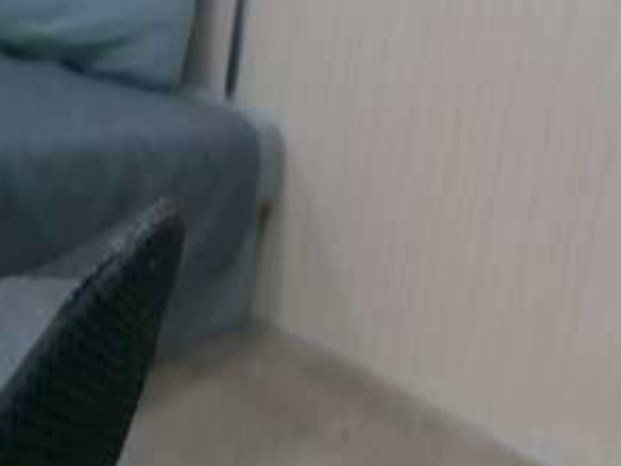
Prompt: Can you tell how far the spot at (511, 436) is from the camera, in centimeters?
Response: 107.1 cm

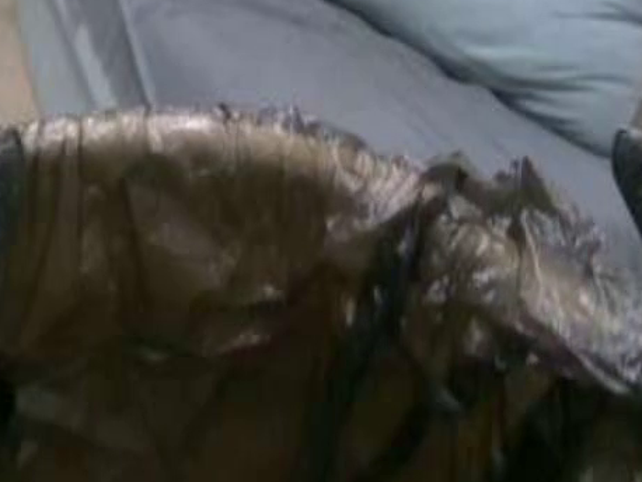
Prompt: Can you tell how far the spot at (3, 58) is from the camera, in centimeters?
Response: 120.8 cm

